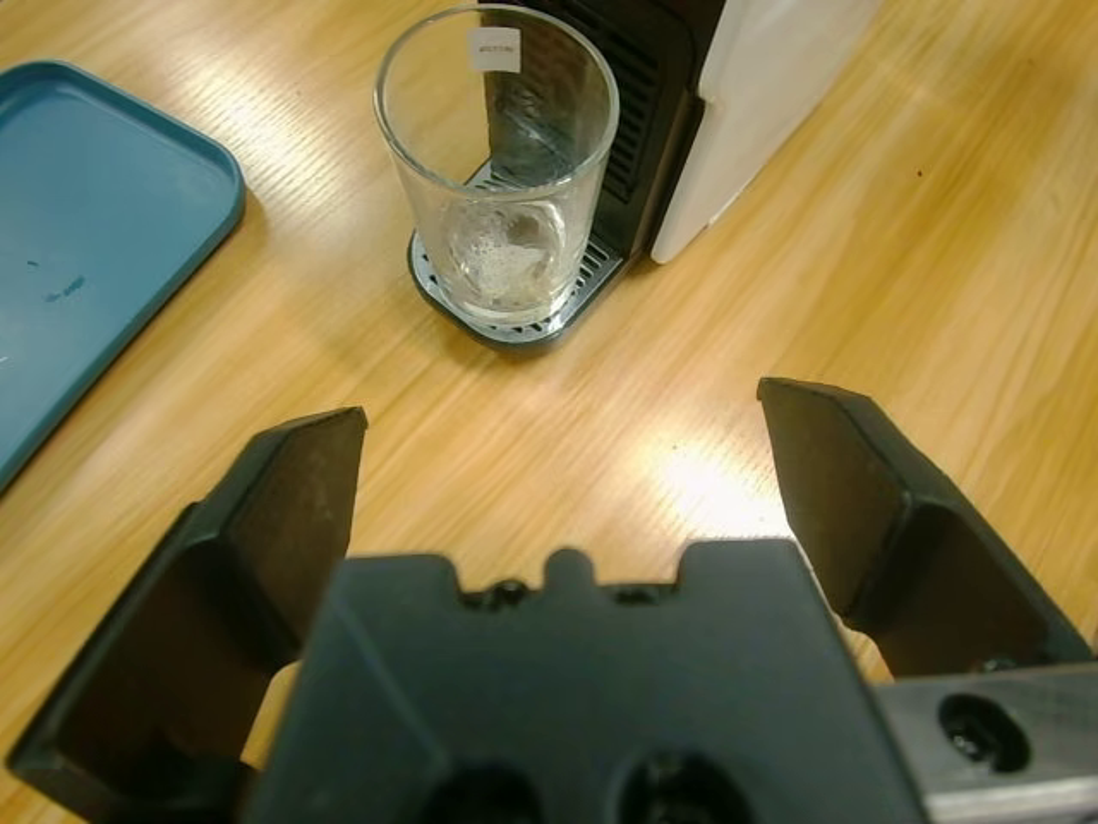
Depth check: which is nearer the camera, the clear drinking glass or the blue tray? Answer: the clear drinking glass
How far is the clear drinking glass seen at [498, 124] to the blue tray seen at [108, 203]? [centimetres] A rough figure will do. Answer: ~20cm
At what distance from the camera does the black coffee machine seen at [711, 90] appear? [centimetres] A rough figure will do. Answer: ~15cm
